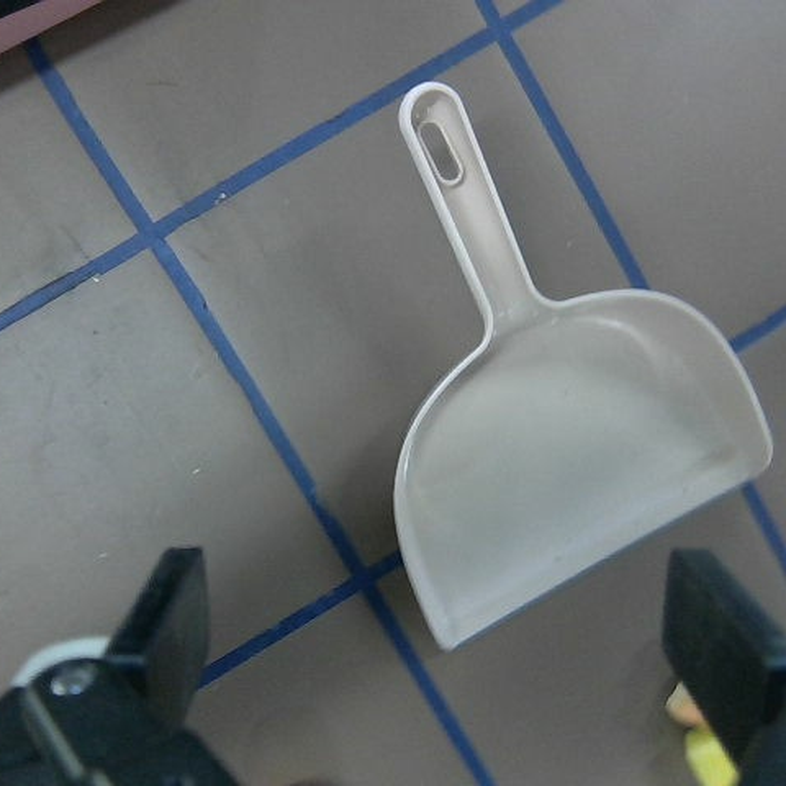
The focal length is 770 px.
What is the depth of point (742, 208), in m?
0.469
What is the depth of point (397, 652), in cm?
48.5
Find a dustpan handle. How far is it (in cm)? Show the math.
Location: (436, 123)
Opposite edges: (418, 85), (519, 322)
Apparent size = √((519 - 418)² + (322 - 85)²) = 258 px
Real size ≈ 14.3 cm
Depth = focal length · real size / apparent size = 770 · 14.3 / 258 = 42.7 cm
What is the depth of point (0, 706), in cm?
10.2
